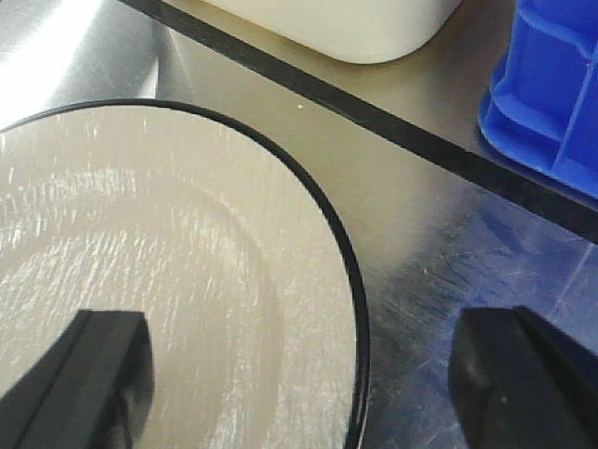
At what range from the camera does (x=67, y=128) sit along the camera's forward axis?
0.293 meters

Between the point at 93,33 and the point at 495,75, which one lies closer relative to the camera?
the point at 495,75

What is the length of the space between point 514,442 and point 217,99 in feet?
1.061

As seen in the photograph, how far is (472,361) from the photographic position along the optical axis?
0.099 m

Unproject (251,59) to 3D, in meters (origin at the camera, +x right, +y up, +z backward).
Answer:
(-0.030, 0.106, -0.395)

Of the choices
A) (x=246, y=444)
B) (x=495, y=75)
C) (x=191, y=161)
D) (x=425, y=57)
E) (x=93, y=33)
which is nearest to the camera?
(x=246, y=444)

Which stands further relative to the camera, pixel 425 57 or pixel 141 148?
pixel 425 57

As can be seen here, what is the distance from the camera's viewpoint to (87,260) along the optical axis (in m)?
0.286

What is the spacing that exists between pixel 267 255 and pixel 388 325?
0.075 meters

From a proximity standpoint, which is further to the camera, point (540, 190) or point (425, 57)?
point (425, 57)

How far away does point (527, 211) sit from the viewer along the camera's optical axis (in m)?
0.315

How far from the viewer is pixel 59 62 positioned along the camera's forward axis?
407 mm

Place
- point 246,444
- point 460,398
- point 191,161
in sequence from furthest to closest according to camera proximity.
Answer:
point 191,161, point 246,444, point 460,398

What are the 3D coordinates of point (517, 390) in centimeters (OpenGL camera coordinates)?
(3.1, -2.3, -8.9)

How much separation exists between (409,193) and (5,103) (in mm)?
259

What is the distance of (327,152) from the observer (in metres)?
0.345

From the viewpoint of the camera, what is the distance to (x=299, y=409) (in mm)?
222

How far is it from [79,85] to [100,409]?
13.52 inches

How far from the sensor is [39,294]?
281 millimetres

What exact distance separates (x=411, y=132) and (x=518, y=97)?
2.42 inches

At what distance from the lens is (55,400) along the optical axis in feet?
0.303

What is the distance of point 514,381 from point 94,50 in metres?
0.386

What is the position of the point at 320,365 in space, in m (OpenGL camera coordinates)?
(0.008, -0.050, -0.223)
